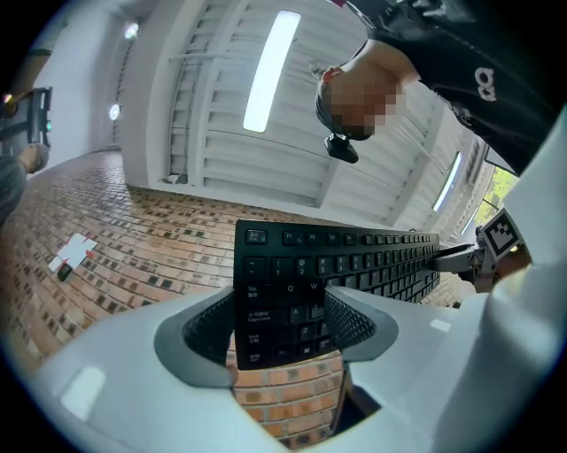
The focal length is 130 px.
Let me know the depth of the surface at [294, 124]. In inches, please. It's roughly 49.0 inches from the lens.
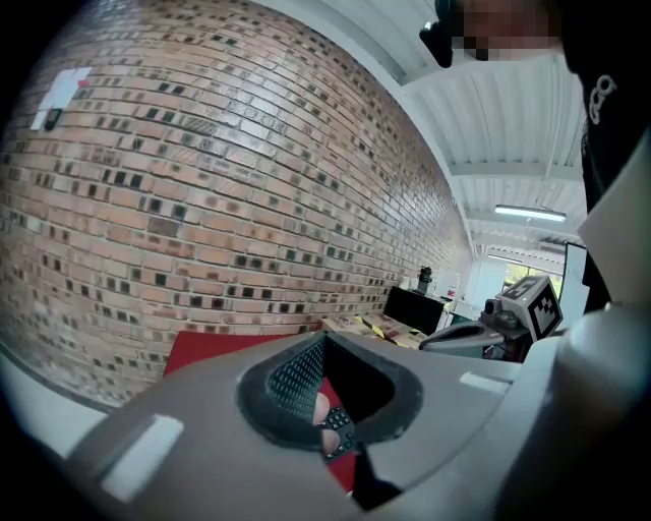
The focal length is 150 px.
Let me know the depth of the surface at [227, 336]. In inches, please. It's roughly 20.4 inches from the lens.
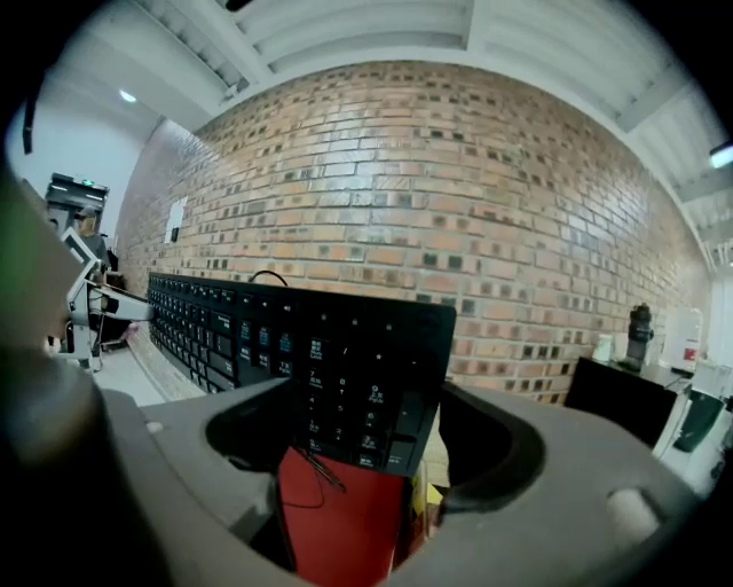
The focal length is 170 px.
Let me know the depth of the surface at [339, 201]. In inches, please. It's roughly 21.0 inches from the lens.
